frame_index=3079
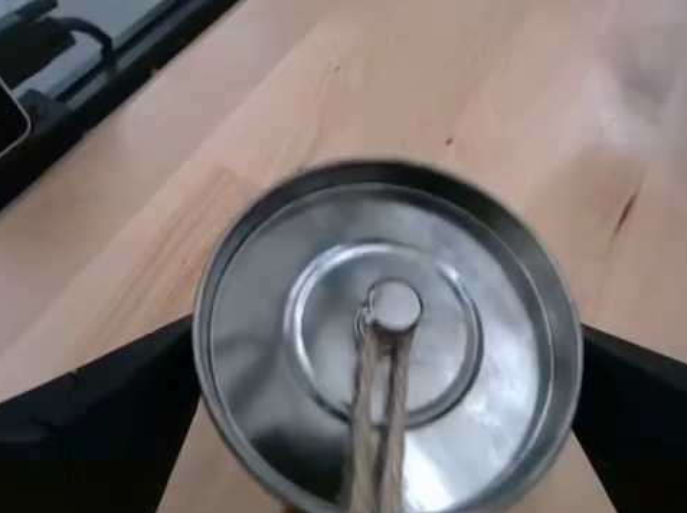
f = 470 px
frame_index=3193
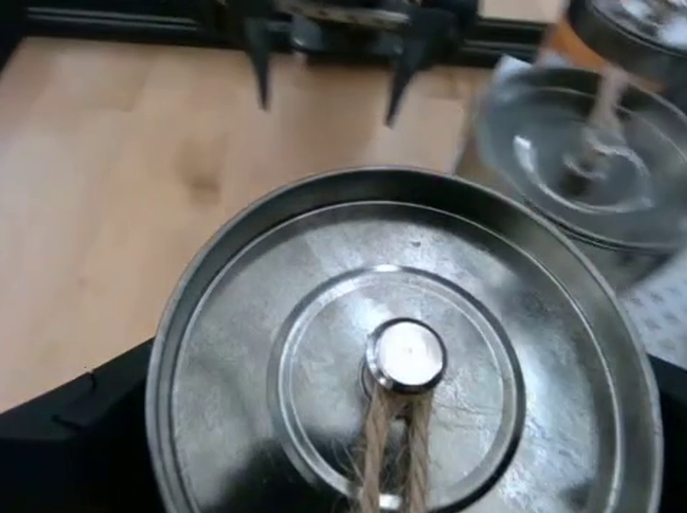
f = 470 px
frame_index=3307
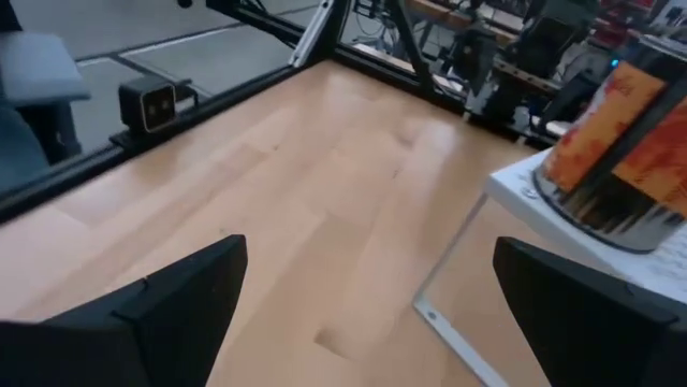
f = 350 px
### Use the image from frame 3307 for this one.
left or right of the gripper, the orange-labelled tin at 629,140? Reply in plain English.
Easy: right.

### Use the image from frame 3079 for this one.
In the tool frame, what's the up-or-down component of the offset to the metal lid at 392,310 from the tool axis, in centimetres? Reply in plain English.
You need 1.7 centimeters up.

